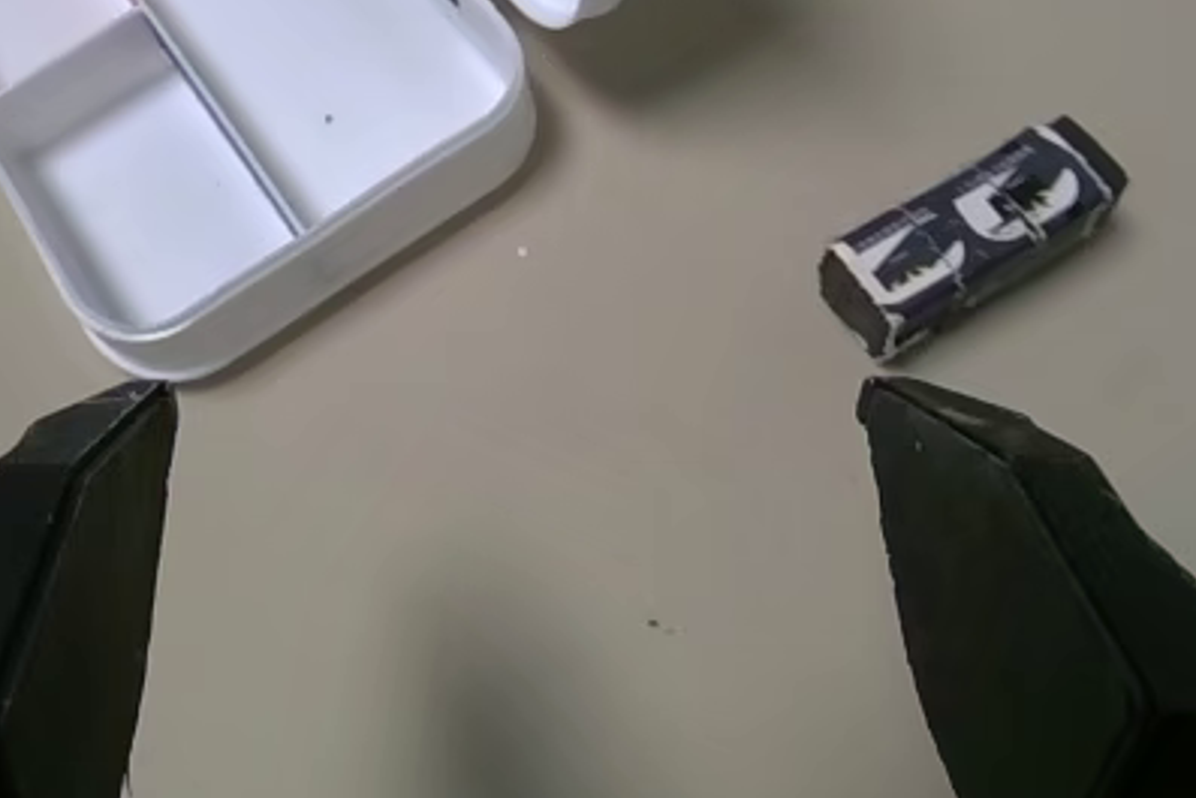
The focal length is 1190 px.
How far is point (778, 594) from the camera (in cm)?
16.6
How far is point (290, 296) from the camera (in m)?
0.19
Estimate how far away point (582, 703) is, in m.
0.17
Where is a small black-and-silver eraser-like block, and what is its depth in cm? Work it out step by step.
Location: (974, 239)
Edges: (837, 317), (1104, 152)
Size in the image = sqrt((1104 - 837)^2 + (317 - 152)^2) = 314 px
Actual size: about 4.6 cm
Depth = focal length * actual size / size in the image = 1190 * 4.6 / 314 = 17.4 cm
